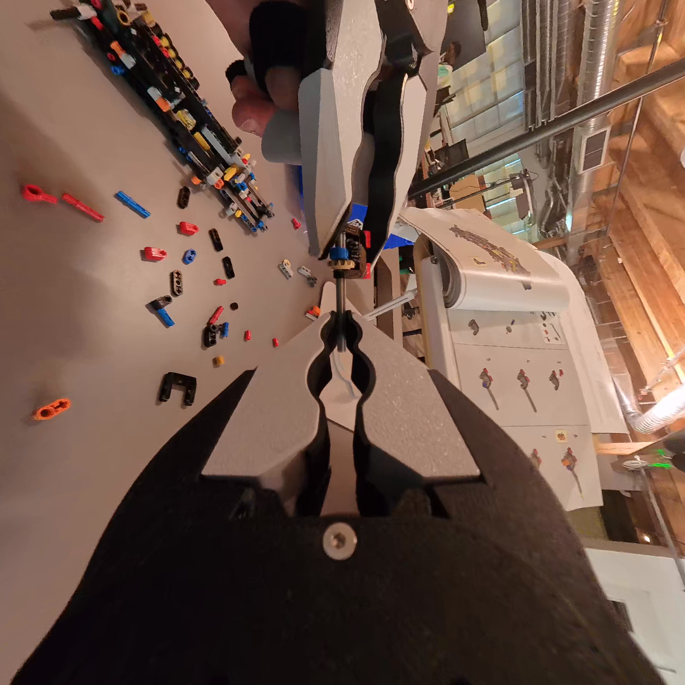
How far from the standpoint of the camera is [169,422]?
0.23 m

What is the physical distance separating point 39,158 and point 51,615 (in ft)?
0.90

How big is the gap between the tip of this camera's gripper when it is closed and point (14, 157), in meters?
0.23

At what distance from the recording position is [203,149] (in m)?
0.30

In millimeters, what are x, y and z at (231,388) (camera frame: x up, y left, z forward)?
(-14, 34, 87)

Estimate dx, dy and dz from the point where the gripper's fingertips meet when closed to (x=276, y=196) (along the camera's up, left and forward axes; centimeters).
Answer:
(19.4, 9.5, 25.8)

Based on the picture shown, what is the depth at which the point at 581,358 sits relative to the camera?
424 mm

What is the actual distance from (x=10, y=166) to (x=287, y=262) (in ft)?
0.83

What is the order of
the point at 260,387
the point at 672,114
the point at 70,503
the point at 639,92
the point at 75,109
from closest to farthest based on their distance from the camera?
the point at 260,387 < the point at 70,503 < the point at 75,109 < the point at 639,92 < the point at 672,114

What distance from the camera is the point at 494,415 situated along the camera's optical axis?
0.34m

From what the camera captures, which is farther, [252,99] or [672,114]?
[672,114]

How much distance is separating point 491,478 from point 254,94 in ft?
0.64

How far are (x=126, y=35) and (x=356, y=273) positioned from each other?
290 mm

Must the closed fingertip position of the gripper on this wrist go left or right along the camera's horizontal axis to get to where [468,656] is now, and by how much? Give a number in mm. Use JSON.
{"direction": "right", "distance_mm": 16}

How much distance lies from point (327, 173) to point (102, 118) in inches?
9.56

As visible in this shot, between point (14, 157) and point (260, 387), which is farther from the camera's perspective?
point (14, 157)

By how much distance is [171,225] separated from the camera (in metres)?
0.26

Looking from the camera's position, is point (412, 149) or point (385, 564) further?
point (412, 149)

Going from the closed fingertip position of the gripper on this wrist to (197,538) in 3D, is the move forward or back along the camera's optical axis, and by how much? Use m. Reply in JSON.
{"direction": "back", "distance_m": 0.103}

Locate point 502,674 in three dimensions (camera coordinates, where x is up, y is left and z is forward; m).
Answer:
(-0.043, -0.021, 0.037)

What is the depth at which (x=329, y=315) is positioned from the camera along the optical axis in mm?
126

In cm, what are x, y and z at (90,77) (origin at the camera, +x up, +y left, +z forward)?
(20.9, 19.9, 22.7)

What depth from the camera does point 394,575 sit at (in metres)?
0.04

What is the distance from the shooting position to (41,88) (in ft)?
0.65

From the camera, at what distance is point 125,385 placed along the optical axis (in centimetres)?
20.8

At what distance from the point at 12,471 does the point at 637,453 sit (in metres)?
7.02

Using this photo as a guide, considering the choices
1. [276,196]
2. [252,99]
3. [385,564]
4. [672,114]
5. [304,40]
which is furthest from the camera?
[672,114]
